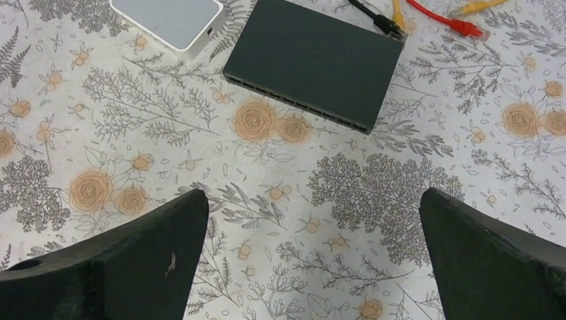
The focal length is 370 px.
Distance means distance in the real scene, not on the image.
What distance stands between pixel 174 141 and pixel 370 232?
8.41 inches

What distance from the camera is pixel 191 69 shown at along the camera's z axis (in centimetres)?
40.0

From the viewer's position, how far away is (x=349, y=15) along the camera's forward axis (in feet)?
1.333

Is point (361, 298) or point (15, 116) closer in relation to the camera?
point (361, 298)

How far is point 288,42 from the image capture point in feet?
1.227

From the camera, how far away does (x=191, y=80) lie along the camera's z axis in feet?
1.305

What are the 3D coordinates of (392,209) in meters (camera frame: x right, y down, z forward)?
(0.107, 0.048, 0.358)

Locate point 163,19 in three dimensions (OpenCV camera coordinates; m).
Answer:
(-0.122, -0.144, 0.389)

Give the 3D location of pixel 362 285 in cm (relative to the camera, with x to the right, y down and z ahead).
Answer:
(7.5, 11.7, 34.5)

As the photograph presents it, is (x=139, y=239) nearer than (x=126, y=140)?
Yes

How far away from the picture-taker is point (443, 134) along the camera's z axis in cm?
37.2

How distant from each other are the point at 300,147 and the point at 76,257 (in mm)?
300

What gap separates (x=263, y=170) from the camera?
373 mm

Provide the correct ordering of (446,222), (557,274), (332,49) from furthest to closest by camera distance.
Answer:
(332,49)
(446,222)
(557,274)

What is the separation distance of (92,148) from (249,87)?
0.167 m

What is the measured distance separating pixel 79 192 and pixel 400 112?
0.328 metres

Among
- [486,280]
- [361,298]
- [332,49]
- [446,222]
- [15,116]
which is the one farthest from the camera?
[15,116]

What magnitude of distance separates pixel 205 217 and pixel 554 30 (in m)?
0.447

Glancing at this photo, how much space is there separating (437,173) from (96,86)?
362mm

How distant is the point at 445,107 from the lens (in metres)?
0.378

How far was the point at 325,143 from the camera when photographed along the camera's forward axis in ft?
1.233

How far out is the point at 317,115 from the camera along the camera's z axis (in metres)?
0.379

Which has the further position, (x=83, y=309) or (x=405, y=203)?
(x=405, y=203)
